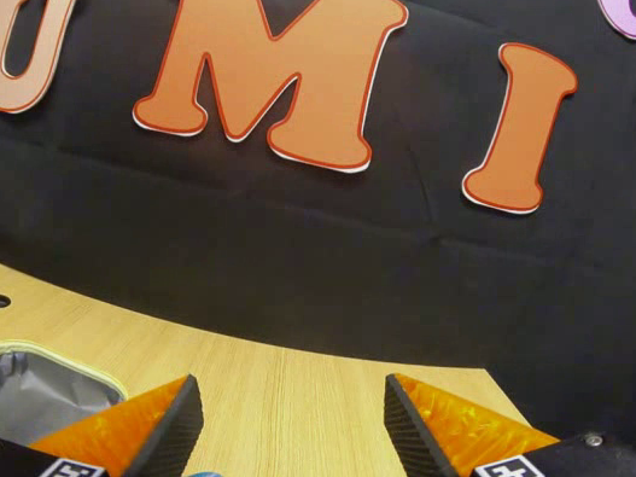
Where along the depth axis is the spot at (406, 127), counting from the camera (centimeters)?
That's 52.5 cm.
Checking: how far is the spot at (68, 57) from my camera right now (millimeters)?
Approximately 474 mm.
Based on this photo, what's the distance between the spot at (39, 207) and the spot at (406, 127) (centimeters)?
About 63.8 cm.
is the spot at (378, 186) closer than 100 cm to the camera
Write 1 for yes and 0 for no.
1
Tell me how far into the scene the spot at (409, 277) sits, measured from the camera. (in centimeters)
It's 61.2 cm away.
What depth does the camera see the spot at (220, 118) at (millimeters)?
I'd say 515 mm.
